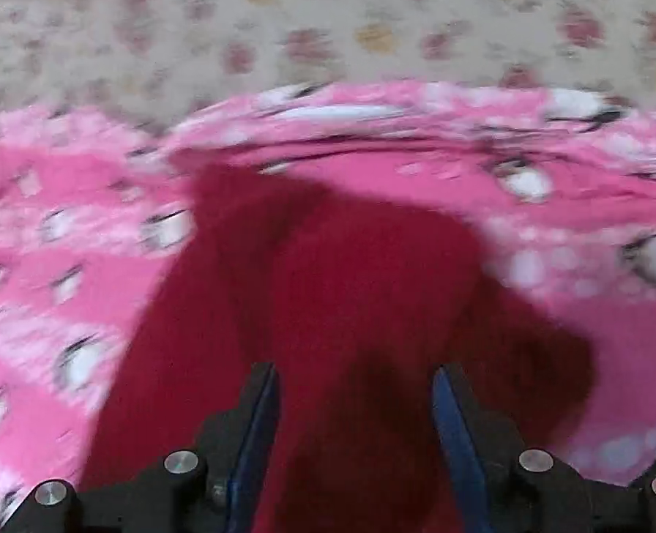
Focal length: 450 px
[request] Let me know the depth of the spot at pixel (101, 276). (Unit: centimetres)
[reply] 37
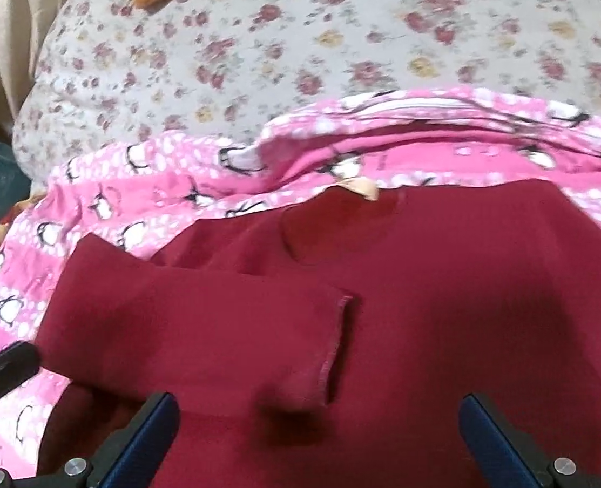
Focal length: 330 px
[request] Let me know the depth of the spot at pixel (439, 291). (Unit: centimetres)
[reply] 17
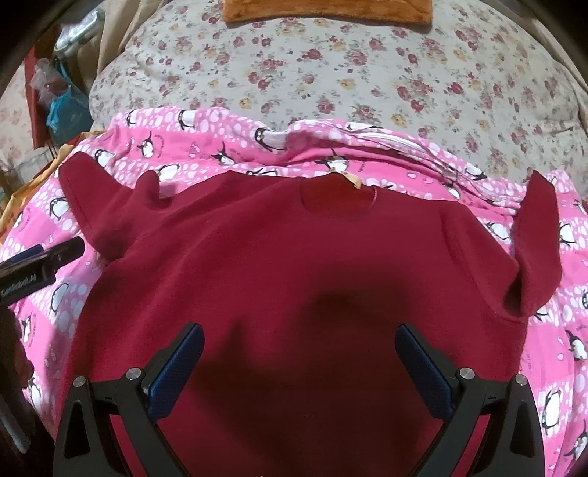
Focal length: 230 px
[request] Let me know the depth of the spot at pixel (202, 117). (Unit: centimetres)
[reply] 31
